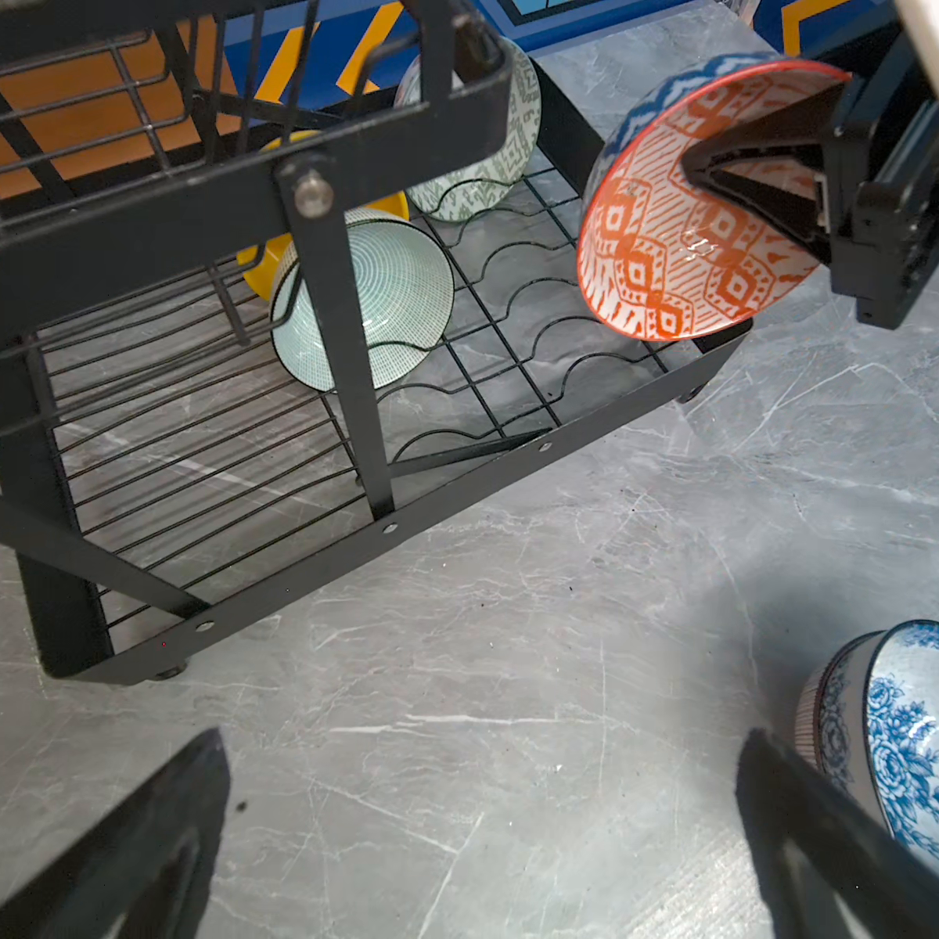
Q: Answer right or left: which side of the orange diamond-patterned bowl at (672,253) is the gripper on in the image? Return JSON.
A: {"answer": "left"}
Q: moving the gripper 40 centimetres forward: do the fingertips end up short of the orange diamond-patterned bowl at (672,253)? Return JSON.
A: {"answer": false}
